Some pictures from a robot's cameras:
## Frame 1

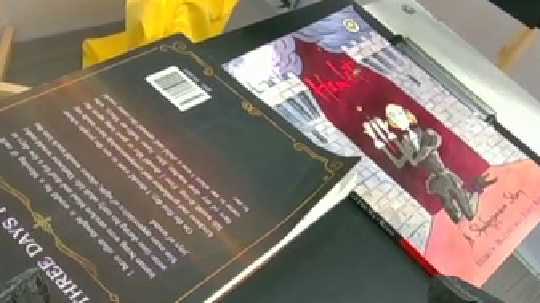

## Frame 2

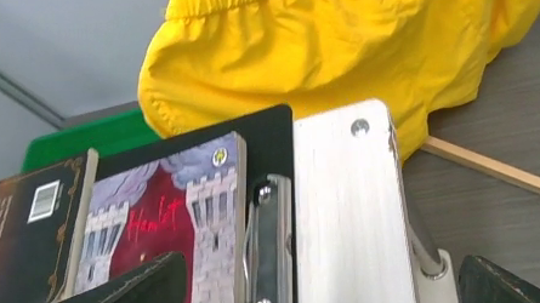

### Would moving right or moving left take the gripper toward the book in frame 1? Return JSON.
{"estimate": "left"}

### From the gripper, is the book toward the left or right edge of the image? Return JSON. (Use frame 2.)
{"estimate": "left"}

